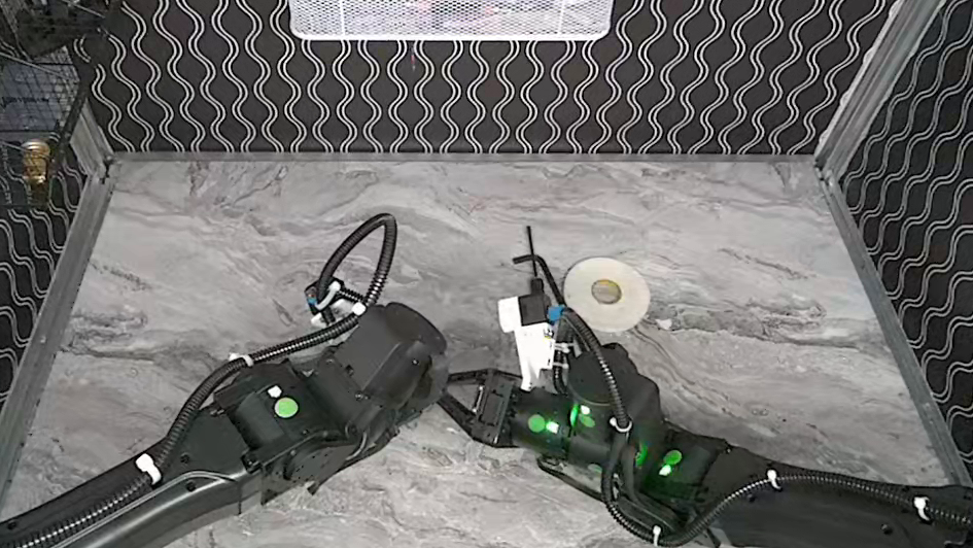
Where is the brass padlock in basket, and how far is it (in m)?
(36, 151), 0.824 m
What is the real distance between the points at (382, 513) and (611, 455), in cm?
35.0
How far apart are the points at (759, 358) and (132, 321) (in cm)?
83.1
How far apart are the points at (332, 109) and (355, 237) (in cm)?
60.7
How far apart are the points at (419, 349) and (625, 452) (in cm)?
19.3
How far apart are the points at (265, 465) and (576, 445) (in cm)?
29.3
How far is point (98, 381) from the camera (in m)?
0.98
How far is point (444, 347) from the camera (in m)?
0.58
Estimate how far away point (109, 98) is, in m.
1.18
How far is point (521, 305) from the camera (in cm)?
72.8
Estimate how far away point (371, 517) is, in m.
0.87
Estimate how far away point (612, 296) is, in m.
1.06
